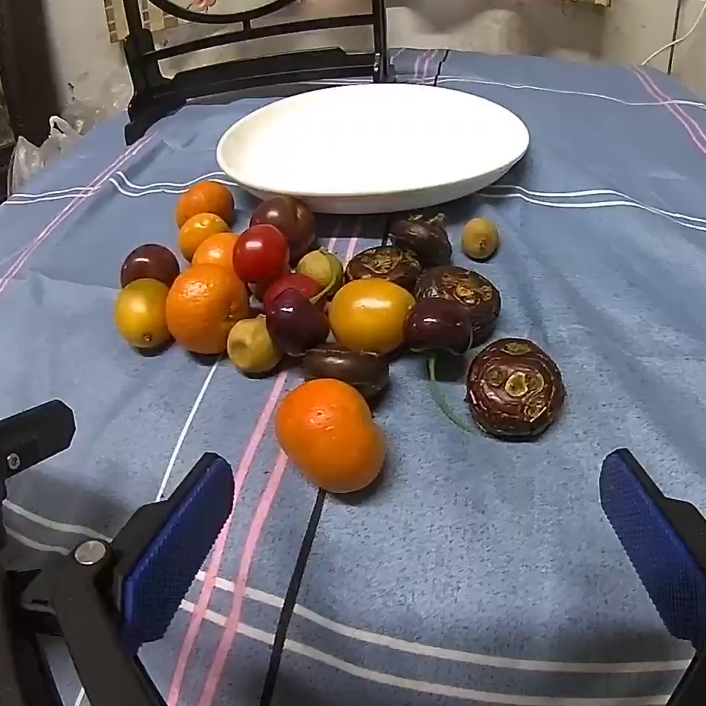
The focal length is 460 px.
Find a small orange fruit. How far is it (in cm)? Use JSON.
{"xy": [328, 432], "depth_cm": 14.6}
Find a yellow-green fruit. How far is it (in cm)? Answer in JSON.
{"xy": [254, 352], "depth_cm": 20.0}
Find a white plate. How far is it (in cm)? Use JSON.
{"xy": [357, 149], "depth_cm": 38.0}
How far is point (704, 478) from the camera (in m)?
0.16
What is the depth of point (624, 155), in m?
0.38
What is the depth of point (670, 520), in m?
0.08
